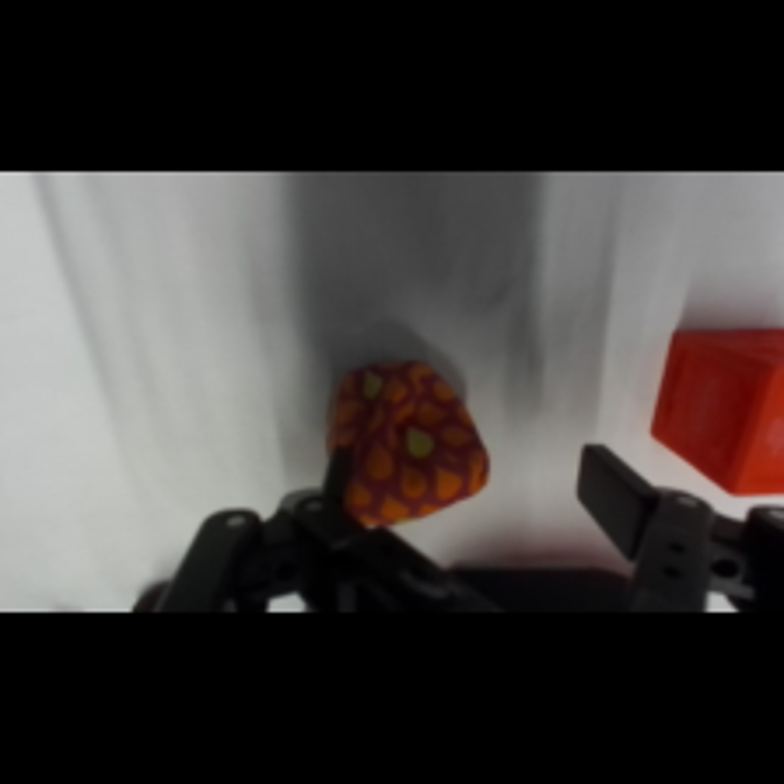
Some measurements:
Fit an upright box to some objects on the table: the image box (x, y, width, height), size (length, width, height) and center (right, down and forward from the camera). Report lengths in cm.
- orange patterned bean bag: [329, 364, 161, 161]; [5.5, 5.2, 5.8]; [0.3, 1.4, 17.7] cm

